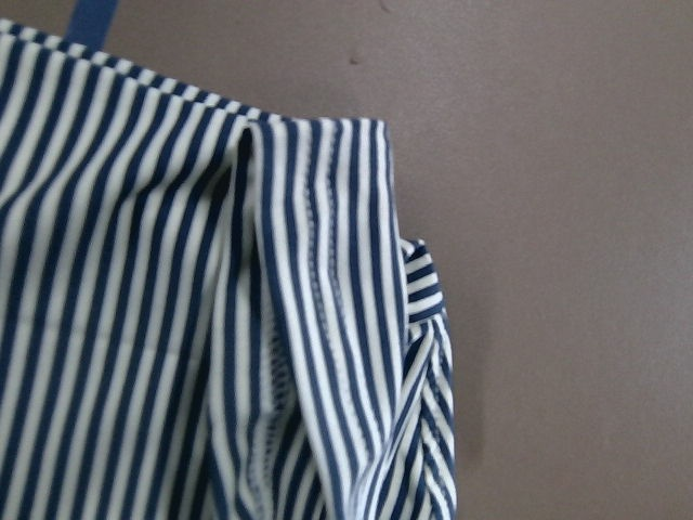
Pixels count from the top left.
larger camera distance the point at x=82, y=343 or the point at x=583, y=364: The point at x=583, y=364.
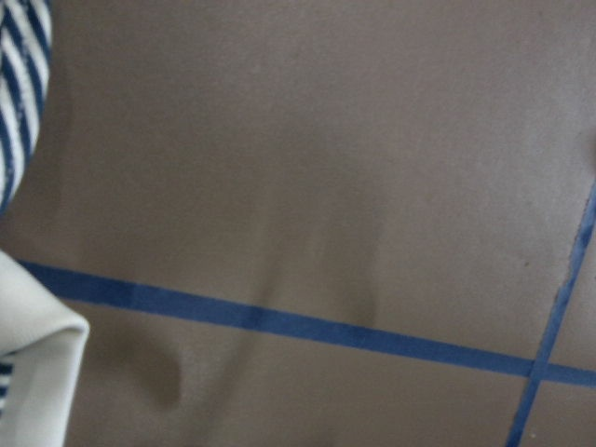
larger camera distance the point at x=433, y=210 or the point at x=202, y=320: The point at x=433, y=210.
